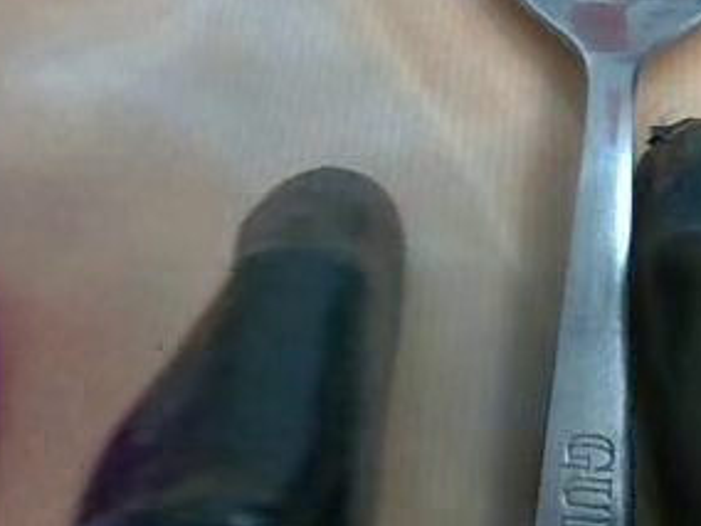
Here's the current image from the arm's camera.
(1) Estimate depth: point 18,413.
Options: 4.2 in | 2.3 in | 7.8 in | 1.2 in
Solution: 4.2 in
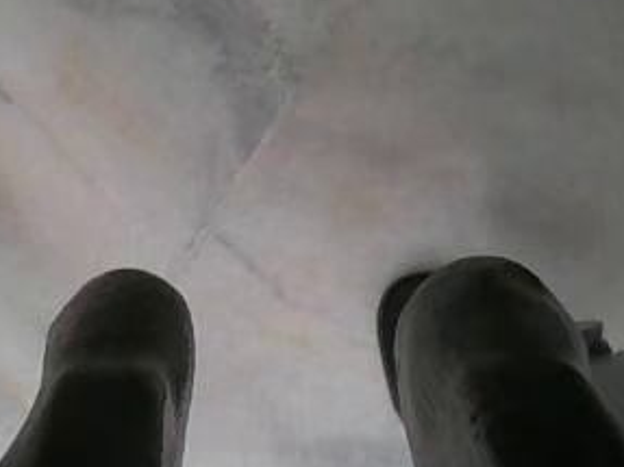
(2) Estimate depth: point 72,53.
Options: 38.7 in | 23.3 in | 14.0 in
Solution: 23.3 in
